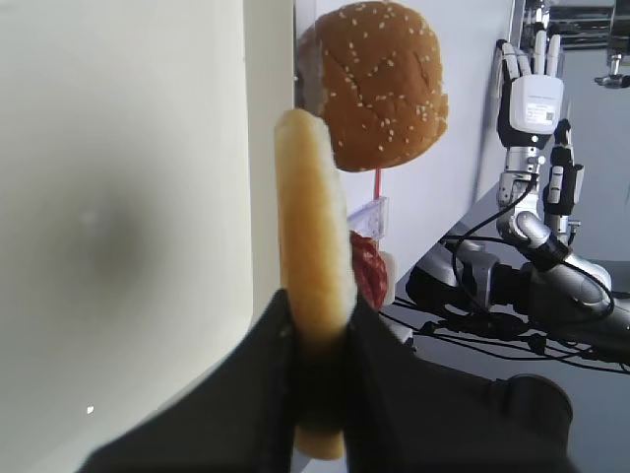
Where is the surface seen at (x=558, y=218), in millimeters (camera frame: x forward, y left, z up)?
(1103, -550, -10)

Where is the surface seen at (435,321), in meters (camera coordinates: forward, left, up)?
(1.097, -0.271, -0.244)

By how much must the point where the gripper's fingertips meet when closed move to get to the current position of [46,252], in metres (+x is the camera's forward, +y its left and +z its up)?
(0.047, 0.094, 0.014)

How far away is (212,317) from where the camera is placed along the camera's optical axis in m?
0.255

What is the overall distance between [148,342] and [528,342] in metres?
0.992

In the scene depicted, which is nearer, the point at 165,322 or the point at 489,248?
the point at 165,322

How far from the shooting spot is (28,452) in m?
0.173

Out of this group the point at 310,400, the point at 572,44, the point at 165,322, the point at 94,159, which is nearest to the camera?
the point at 310,400

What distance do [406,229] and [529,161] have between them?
0.344 metres

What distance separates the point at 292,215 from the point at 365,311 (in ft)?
0.085

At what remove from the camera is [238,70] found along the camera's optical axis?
0.243 meters

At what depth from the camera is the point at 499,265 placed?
108.1cm

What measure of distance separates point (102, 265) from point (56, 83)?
6.9cm

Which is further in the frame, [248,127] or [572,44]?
[572,44]

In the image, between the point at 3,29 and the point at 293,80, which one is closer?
the point at 3,29

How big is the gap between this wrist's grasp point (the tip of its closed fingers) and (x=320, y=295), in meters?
0.025

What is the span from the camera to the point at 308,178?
106 millimetres

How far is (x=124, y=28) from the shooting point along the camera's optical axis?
18.2cm

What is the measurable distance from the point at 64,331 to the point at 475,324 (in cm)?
102.8

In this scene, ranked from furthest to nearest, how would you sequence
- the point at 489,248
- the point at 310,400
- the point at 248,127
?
the point at 489,248 > the point at 248,127 > the point at 310,400

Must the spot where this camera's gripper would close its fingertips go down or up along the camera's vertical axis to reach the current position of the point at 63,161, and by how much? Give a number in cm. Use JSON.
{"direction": "up", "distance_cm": 4.6}

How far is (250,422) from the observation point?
63 mm

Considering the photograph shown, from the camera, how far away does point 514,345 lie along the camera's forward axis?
1.054 metres

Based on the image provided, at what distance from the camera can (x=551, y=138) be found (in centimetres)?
110.2

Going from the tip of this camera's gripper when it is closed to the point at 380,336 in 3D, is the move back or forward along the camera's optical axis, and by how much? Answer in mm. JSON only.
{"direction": "back", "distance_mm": 30}

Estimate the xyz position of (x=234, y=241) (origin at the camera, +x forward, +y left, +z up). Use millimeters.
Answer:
(262, 44, -15)
